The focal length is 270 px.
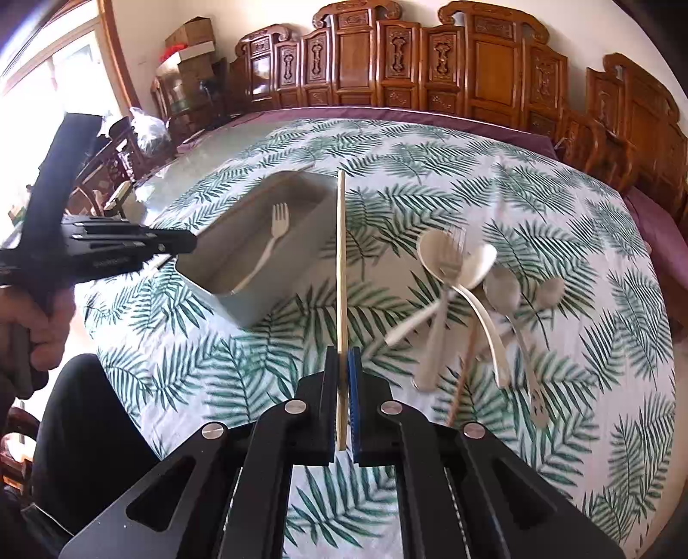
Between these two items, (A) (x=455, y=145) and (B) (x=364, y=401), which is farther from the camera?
(A) (x=455, y=145)

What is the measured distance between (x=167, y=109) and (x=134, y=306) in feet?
6.102

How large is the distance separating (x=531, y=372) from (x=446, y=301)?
105 mm

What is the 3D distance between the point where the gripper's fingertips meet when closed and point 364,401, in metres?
0.045

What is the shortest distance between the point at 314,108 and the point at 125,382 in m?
1.469

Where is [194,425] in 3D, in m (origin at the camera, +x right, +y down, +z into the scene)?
(-0.137, 0.126, 0.194)

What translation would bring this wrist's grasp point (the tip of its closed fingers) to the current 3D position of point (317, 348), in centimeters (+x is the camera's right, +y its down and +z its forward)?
(-2.3, 1.6, 10.4)

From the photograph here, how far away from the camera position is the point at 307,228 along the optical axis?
0.271 meters

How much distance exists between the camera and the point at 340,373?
0.375 feet

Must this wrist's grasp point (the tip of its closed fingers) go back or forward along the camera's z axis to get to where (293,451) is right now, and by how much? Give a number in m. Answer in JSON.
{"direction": "back", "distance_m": 0.062}

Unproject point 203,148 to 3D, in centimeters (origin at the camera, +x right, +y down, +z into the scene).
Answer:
(-48.5, -49.6, 73.4)

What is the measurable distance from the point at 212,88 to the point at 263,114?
0.497 metres

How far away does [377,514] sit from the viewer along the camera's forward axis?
139 millimetres

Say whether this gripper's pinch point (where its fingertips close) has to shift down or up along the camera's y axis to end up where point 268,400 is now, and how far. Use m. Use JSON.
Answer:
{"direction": "down", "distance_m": 0.058}

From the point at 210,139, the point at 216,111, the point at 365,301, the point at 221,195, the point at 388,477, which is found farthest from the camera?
the point at 216,111

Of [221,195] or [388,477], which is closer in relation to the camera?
[388,477]

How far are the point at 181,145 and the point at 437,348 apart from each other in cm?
180.8

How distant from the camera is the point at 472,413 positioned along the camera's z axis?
17.6 cm

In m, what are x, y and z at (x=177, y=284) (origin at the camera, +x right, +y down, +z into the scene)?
(-0.226, -0.008, 0.313)

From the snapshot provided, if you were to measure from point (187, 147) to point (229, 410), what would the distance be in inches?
64.89

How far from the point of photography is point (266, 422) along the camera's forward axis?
71 mm

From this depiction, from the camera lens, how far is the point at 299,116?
112.5 cm

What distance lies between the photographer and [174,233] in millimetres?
185

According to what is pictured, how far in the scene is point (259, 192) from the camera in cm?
33.7

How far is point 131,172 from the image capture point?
1131mm

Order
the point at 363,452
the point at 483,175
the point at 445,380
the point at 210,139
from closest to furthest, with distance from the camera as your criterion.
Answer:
the point at 363,452, the point at 445,380, the point at 483,175, the point at 210,139
